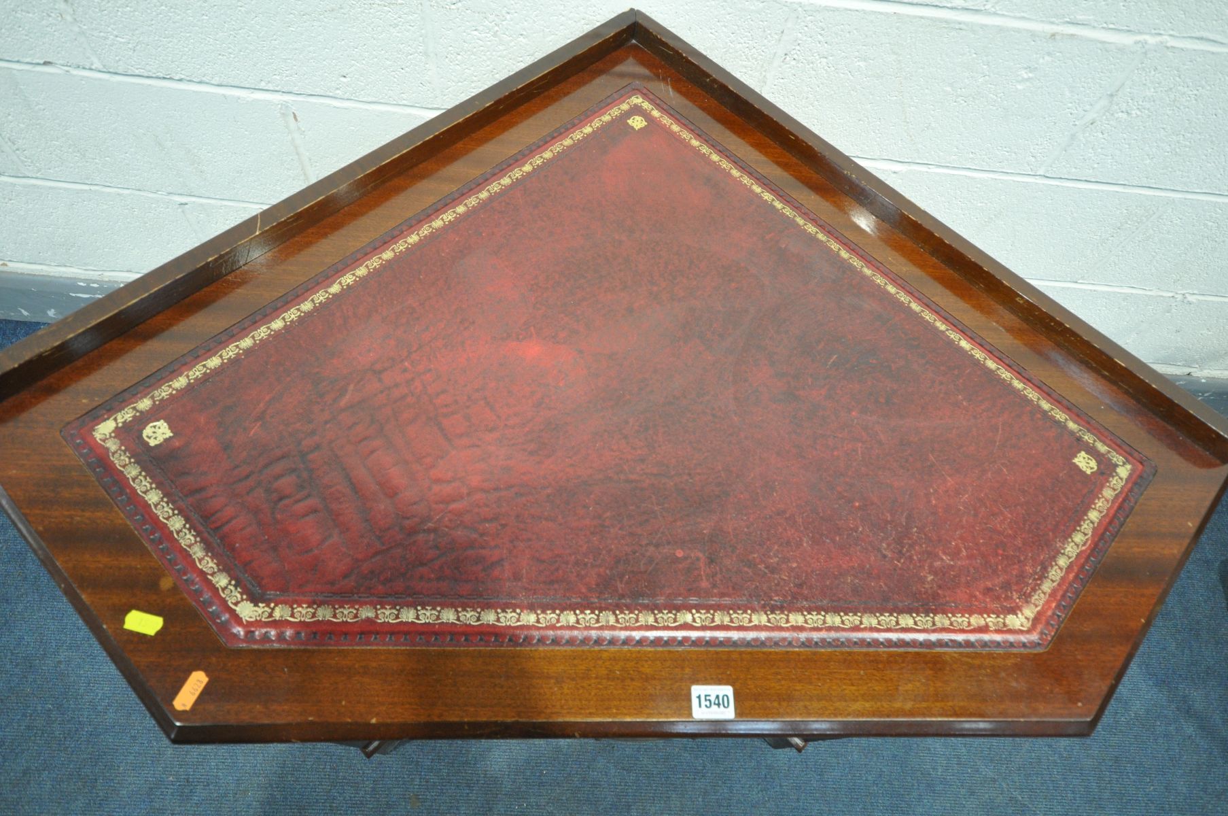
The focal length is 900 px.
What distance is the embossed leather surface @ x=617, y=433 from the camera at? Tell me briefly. The estimated depth of the embossed leather surface @ x=617, y=433 from the camera is 65.0 cm.
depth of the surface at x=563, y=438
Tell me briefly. The depth of the surface at x=563, y=438 is 64.4 cm.
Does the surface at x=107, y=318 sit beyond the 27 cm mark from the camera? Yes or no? Yes.
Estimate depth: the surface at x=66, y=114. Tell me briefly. The camera is separated from the surface at x=66, y=114 by 91.4 cm.
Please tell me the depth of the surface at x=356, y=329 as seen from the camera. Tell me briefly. The estimated depth of the surface at x=356, y=329 from the camera is 66.6 cm.
